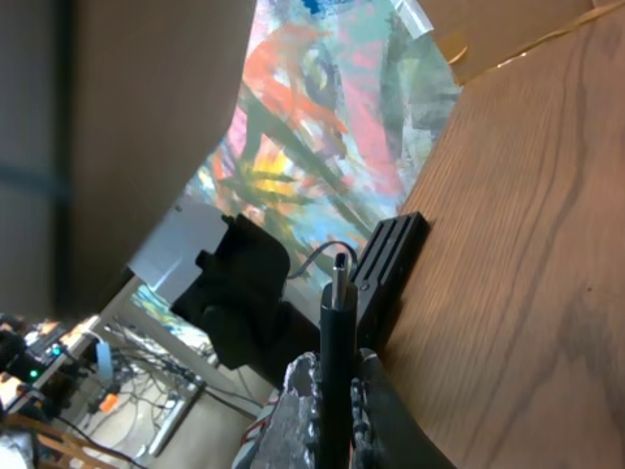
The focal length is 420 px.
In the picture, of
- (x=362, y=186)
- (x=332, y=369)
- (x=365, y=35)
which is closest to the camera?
(x=332, y=369)

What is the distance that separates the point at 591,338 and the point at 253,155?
1045 mm

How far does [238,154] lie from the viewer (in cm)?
123.1

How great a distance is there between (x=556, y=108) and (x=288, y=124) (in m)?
0.672

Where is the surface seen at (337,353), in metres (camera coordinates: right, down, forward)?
(0.005, 0.024, 0.084)

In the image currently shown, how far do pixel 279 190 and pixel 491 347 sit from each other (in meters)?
1.008

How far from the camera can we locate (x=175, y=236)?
29.7cm

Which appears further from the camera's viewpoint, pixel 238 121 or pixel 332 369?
pixel 238 121

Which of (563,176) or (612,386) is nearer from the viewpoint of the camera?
(612,386)

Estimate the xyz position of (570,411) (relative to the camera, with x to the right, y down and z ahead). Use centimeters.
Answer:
(14.5, 9.9, 23.1)

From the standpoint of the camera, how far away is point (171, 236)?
296mm

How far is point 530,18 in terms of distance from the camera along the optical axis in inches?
23.38

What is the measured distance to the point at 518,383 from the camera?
0.869ft

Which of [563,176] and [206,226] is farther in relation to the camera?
[563,176]

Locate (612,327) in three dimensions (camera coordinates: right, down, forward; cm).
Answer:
(18.1, 5.6, 24.8)

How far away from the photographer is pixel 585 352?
0.814 ft

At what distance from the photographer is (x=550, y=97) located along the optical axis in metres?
0.486

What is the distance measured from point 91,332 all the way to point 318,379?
1.412 metres

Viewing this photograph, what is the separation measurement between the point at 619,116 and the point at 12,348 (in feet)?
4.755

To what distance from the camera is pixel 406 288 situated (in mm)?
415

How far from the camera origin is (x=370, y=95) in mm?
845

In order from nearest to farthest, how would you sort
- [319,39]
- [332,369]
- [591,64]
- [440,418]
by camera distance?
[332,369], [440,418], [591,64], [319,39]

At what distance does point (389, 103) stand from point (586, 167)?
52.0 cm
